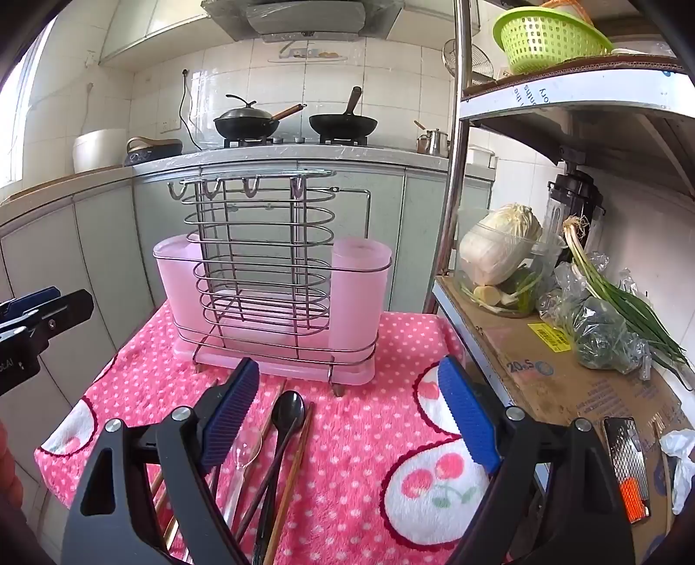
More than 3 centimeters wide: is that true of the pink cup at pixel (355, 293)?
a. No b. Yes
b.
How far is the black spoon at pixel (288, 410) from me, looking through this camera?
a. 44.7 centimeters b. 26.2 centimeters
b.
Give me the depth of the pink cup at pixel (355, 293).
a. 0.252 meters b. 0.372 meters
a.
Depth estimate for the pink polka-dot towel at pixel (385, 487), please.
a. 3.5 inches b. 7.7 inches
b.
